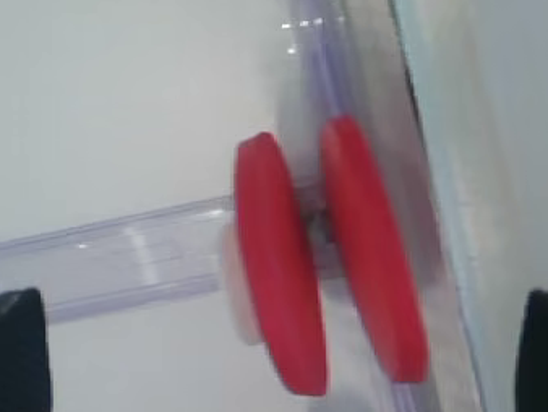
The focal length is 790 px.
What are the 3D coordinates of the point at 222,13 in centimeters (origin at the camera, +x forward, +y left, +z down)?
(27.1, 1.8, -6.7)

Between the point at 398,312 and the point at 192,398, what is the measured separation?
13.3 centimetres

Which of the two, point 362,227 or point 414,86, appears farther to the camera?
point 414,86

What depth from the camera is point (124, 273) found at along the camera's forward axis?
301 millimetres

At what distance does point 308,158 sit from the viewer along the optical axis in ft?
0.93

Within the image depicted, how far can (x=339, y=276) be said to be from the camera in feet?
0.96

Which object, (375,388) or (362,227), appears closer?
(362,227)

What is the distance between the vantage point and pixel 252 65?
0.902ft

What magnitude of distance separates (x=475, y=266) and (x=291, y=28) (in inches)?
4.17

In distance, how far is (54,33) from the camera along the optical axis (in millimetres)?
280

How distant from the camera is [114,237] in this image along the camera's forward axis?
0.30 metres

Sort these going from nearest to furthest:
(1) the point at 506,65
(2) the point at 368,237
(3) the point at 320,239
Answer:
(2) the point at 368,237, (1) the point at 506,65, (3) the point at 320,239

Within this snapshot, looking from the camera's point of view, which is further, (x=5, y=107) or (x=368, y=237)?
(x=5, y=107)

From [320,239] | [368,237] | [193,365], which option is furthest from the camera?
[193,365]

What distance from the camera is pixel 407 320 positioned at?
204mm

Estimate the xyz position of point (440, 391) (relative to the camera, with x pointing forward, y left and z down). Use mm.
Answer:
(299, -61, 67)

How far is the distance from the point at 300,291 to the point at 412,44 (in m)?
0.10

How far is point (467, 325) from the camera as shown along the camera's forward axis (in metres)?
0.29

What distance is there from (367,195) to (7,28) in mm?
155

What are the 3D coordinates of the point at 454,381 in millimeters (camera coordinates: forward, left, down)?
(297, -66, 64)

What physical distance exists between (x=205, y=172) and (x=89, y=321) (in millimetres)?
75

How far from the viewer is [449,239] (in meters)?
0.28

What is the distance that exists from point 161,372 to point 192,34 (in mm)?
129
